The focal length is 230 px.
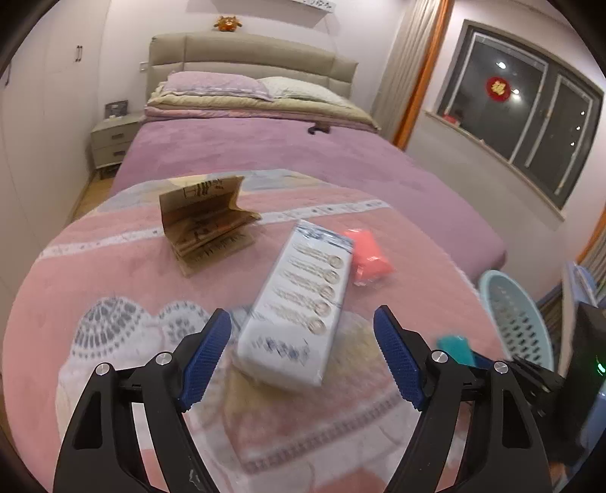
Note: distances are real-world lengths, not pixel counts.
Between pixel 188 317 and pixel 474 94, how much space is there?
8.275ft

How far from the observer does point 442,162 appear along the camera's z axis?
1.773m

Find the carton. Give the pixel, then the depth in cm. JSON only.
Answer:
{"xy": [299, 303], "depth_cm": 14.4}

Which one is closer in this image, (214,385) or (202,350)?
(202,350)

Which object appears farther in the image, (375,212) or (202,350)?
(375,212)

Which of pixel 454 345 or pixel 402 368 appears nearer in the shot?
pixel 402 368

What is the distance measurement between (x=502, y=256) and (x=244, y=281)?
51.33 inches

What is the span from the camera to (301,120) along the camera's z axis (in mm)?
1374

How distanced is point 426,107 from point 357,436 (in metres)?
2.535

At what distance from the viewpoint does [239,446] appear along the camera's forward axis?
10.3 centimetres

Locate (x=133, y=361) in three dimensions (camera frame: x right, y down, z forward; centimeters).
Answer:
(-11.9, 7.7, 11.7)

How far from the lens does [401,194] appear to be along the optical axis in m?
0.878

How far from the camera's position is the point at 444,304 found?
8.86 inches

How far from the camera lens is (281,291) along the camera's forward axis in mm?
147

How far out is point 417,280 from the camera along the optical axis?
0.241 meters

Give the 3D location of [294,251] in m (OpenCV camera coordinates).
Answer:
(-0.007, 0.000, 0.171)

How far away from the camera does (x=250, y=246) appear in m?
0.216

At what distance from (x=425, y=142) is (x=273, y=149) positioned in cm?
177.3
